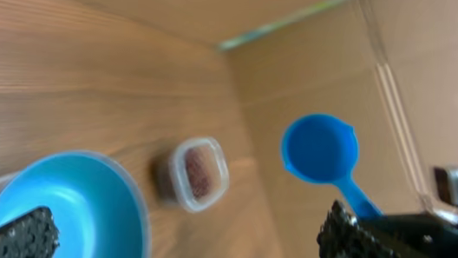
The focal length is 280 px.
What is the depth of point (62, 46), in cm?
41.0
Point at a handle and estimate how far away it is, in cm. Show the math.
Pixel: (363, 208)
Edge pixels: (340, 181), (372, 217)
Span in the image = sqrt((372 - 340)^2 + (217 - 181)^2) = 48 px
Actual span ≈ 5.5 cm
Depth = focal length * actual span / span in the image = 280 * 5.5 / 48 = 32.1 cm
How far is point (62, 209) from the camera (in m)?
0.297
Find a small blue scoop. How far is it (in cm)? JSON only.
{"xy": [308, 143], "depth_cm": 36.3}
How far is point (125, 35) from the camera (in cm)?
54.8
